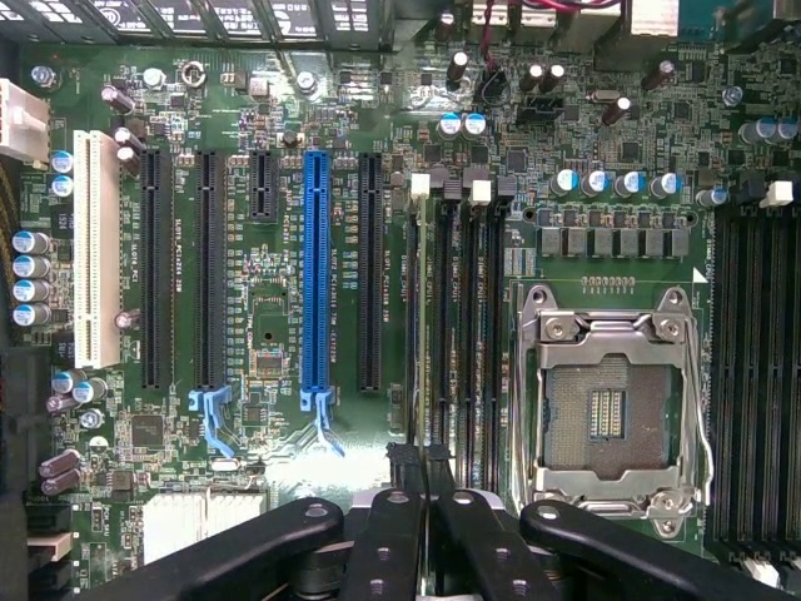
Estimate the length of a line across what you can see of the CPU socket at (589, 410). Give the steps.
Real size: about 7.8 cm
Endpoints: (511, 409), (701, 413)
Size in the image = sqrt((701 - 511)^2 + (413 - 409)^2) = 190 px
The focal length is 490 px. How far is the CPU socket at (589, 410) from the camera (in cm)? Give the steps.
Distance from the camera = focal length * real size / size in the image = 490 * 7.8 / 190 = 20.1 cm
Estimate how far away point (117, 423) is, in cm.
19.2
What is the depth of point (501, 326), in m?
0.195
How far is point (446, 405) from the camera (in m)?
0.194
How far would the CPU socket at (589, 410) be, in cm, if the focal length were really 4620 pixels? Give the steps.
Distance from the camera = focal length * real size / size in the image = 4620 * 7.8 / 190 = 189.7 cm
